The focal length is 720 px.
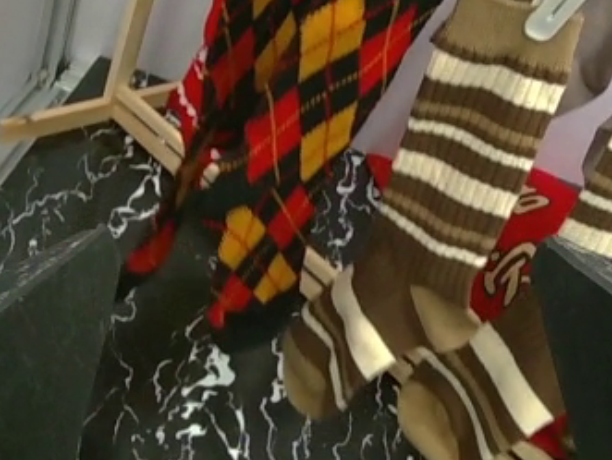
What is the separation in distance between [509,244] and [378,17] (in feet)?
1.31

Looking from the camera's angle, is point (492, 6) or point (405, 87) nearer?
point (492, 6)

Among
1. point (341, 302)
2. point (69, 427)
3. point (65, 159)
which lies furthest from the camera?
point (65, 159)

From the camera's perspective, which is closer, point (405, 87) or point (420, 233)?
point (420, 233)

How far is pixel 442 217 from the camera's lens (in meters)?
0.39

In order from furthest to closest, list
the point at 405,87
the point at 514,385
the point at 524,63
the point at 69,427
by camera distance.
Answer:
1. the point at 405,87
2. the point at 514,385
3. the point at 524,63
4. the point at 69,427

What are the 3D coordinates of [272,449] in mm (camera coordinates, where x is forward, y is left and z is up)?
(572, 25, -167)

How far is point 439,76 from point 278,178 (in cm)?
10.6

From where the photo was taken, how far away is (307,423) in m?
0.60

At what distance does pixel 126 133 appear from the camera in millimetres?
795

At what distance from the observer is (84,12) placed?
2.817 ft

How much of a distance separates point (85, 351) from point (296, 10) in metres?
0.27

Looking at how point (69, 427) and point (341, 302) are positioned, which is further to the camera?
point (341, 302)

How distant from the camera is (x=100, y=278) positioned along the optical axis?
140 mm

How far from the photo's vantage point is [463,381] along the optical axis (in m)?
0.41

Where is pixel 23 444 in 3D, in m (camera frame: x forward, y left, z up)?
(0.109, 0.041, -0.031)

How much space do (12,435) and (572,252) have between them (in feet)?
0.32

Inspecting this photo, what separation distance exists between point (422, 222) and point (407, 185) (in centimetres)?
2.2

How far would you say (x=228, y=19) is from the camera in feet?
1.31

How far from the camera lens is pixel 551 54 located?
33.0cm

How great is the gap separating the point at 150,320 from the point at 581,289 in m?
0.53

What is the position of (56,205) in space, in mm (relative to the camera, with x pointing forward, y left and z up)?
(679, 231, 23)

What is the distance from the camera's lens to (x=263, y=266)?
1.465 feet
